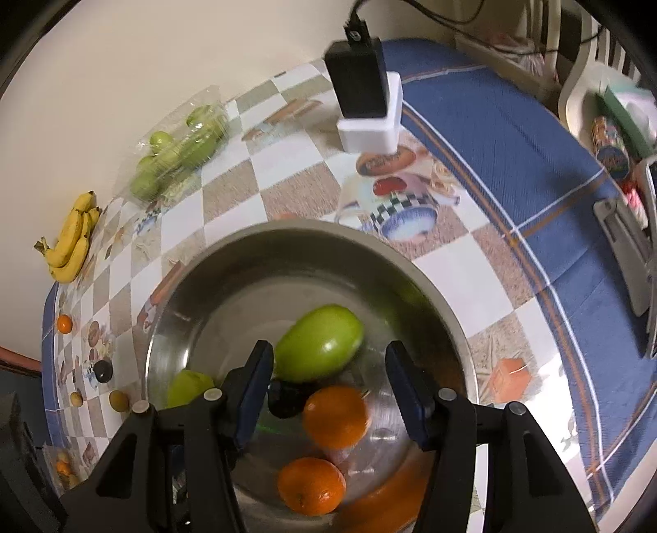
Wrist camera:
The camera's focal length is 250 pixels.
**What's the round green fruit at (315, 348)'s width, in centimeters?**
3.6 cm

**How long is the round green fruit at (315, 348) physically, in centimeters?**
5.5 cm

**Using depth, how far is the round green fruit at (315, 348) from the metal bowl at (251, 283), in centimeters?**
8.0 cm

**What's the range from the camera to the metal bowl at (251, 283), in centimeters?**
18.2 cm

